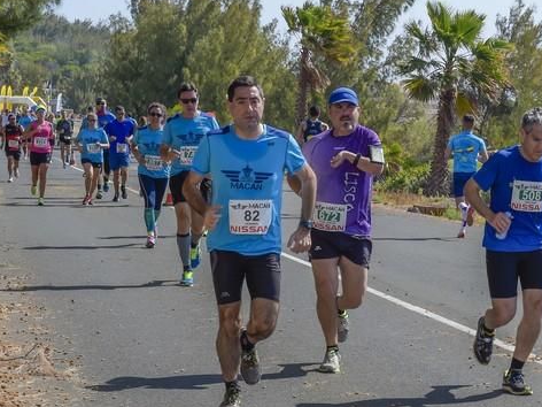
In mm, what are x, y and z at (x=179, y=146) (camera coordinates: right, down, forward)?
(-947, -590, 11646)

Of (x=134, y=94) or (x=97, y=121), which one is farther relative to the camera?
(x=134, y=94)

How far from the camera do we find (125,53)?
207 feet

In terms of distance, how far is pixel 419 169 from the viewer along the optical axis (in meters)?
38.1

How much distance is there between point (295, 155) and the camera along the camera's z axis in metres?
6.64

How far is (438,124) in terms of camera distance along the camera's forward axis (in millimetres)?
32149

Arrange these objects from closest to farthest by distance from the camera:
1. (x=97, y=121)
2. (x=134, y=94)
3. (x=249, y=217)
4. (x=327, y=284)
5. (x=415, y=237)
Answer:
(x=249, y=217)
(x=327, y=284)
(x=415, y=237)
(x=97, y=121)
(x=134, y=94)

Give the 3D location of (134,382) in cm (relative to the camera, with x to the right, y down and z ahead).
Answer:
(-90, 118, 738)

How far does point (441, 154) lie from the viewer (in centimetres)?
3236

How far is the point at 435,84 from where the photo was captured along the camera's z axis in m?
31.2

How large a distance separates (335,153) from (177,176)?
453cm

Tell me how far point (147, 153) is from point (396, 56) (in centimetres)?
5119

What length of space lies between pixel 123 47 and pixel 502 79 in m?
36.3

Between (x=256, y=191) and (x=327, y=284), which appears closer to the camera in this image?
(x=256, y=191)

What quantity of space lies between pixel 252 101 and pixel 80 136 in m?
16.7

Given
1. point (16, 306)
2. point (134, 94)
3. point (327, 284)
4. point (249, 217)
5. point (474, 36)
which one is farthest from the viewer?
point (134, 94)

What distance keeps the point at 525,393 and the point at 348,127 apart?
211cm

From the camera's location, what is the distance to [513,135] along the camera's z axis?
197 feet

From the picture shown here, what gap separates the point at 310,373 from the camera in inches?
304

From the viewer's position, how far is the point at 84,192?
2652 cm

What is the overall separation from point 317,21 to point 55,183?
13438mm

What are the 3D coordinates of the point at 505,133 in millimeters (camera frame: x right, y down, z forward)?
(12579, -3720, 60545)

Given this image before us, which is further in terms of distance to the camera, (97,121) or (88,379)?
(97,121)
